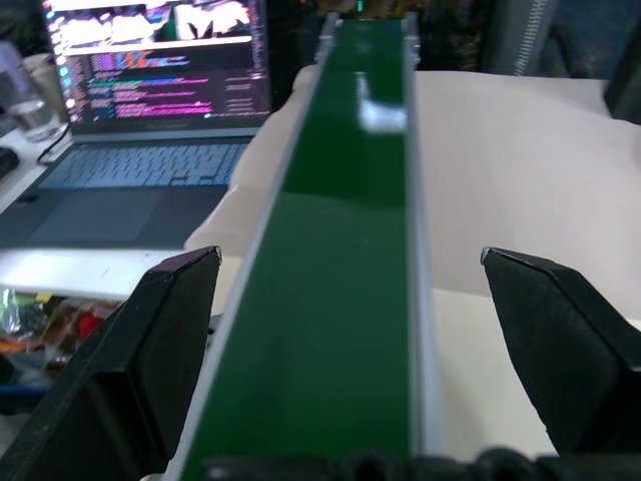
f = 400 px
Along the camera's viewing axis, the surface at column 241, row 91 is 514 mm out.
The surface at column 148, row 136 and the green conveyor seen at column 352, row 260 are 475 mm apart.
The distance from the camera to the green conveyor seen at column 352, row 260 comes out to 165 mm.
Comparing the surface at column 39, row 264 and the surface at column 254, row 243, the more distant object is the surface at column 39, row 264.
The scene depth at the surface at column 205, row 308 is 94 mm.
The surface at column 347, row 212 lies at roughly 185 mm from the camera.
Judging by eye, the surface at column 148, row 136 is 539 mm from the camera.
